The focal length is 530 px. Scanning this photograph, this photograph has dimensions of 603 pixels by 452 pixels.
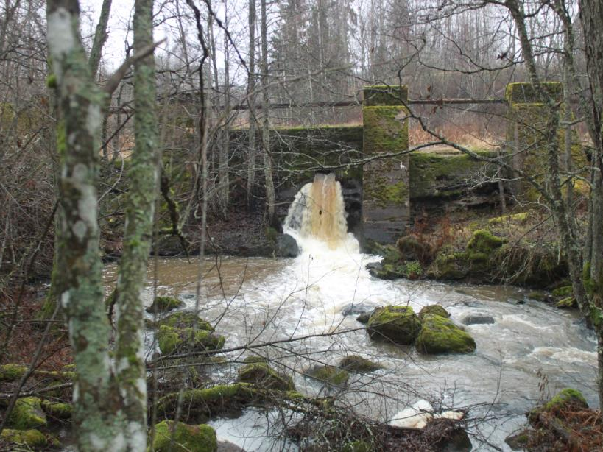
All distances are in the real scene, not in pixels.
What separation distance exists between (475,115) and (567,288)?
11624 mm

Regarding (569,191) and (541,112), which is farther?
(541,112)

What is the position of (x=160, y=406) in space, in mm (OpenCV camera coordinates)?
(-1324, 1694, 4965)

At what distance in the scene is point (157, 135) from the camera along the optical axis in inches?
58.8

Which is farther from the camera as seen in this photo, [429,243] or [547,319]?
[429,243]

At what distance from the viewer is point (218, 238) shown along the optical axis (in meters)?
14.7

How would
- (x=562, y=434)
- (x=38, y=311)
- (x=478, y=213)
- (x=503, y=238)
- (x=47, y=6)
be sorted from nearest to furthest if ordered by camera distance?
(x=47, y=6) < (x=562, y=434) < (x=38, y=311) < (x=503, y=238) < (x=478, y=213)

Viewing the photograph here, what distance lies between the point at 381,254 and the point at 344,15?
505 inches

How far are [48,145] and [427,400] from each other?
4.92 m

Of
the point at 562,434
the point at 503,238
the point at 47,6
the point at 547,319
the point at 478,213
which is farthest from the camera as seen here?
the point at 478,213

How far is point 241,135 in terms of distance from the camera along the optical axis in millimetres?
15303

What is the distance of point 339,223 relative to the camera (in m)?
15.0

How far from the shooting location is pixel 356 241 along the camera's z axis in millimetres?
14722

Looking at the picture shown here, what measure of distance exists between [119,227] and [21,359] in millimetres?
3795

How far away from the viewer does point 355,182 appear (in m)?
15.7

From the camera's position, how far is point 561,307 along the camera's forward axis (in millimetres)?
9657

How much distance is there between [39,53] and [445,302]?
7.90 m

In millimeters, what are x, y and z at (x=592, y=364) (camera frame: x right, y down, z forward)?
(3983, 1890, 7138)

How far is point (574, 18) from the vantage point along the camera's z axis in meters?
7.05

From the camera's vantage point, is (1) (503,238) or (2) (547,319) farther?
(1) (503,238)

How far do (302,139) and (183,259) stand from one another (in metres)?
5.14

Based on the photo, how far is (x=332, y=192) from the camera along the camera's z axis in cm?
1541

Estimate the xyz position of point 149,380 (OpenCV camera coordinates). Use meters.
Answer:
(-1.34, 1.37, 4.68)
